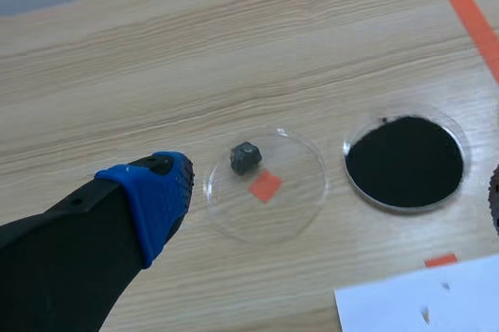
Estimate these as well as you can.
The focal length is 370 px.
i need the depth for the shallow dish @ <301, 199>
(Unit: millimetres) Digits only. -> 272
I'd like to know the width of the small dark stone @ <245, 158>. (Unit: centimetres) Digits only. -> 2.6
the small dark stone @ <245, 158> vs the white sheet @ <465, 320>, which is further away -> small dark stone
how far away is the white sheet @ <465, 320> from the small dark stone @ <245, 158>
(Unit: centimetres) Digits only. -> 18.2
